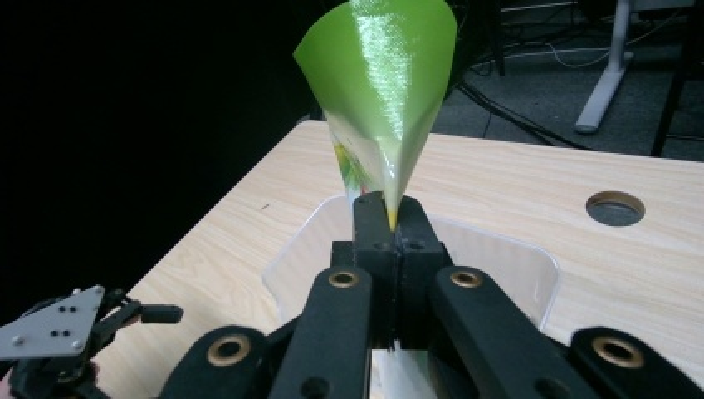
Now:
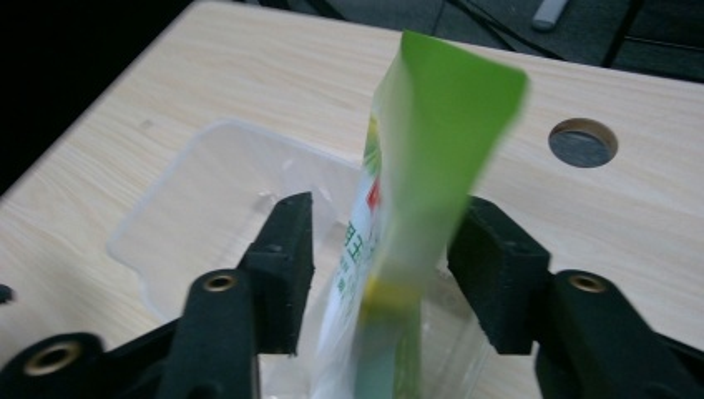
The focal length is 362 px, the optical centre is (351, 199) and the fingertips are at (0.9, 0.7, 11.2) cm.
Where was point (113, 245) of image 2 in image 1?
[267, 275]
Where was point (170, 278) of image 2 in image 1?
[295, 307]
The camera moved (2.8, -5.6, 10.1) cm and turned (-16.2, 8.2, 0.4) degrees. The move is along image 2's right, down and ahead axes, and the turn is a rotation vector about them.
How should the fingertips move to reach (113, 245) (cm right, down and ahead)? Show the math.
Match in image 1: (267, 275)
Lens distortion: small
Corrected for the turn = (267, 275) rotated by (16.2, -8.2, -0.4) degrees = (212, 173)
Parallax in x = 212 - 113 = 99 px
Pixels from centre = 212 - 351 = -139 px
Depth = (focal length × move right - pixels from centre × move ahead) / parallax = (362 × 2.8 - (-139) × 10.1) / 99 = (1013.6 - (-1403.9)) / 99 = 2417.5 / 99 = 24.4 cm
Right of the camera = (x - centre x) × depth / focal length = (113 - 351) × 24.4 / 362 = -16.0 cm
Down from the camera = (y - centre y) × depth / focal length = (245 - 199) × 24.4 / 362 = 3.1 cm
From the fingertips = (right, down, depth) - fingertips = (-16.0, 3.1, 24.4) - (0.9, 0.7, 11.2) = (-16.9, 2.4, 13.2) cm
If I closed now, would that point be between the fingertips? no
